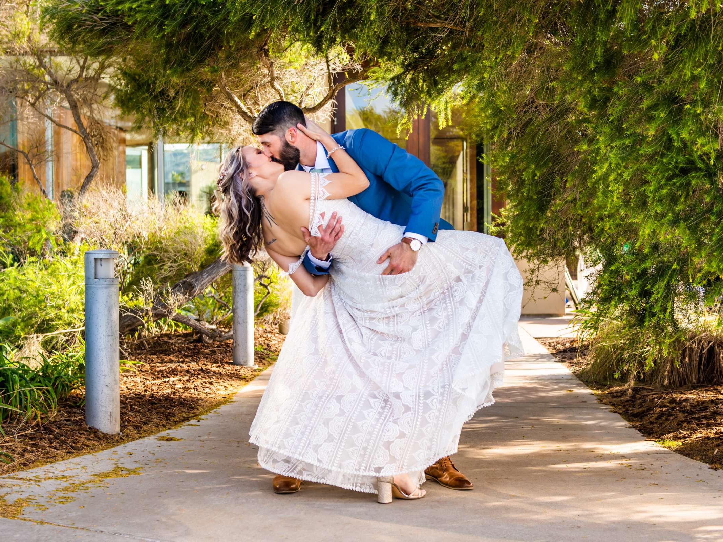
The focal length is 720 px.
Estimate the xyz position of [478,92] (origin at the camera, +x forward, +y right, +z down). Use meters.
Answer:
(4.91, 0.79, -1.21)

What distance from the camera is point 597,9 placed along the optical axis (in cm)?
304

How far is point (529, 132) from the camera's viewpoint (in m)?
4.86

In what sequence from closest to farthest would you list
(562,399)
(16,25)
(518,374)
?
(562,399)
(518,374)
(16,25)

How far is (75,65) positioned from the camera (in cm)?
986

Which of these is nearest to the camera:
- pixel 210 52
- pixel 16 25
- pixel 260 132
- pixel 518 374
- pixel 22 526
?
pixel 22 526

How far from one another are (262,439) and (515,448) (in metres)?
1.57

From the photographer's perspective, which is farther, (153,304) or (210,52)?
(153,304)

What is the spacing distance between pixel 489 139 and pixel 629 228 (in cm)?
152

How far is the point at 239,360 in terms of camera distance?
668 cm

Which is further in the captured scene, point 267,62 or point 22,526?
point 267,62

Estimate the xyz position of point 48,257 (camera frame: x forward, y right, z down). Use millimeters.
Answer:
(6905, -2963, -132)

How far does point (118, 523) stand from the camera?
277 cm

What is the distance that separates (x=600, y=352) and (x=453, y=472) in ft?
10.5

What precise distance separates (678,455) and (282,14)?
3056mm

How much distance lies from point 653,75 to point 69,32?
3.99m

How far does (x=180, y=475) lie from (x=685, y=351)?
3.99 meters

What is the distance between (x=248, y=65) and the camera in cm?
565

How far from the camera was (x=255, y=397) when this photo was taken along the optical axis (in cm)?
543

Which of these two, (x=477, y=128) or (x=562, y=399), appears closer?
(x=562, y=399)

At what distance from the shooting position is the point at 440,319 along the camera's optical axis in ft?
10.6

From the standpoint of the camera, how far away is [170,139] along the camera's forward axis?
7.67 m

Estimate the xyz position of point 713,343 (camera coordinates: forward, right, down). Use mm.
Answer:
(5599, 2737, 564)
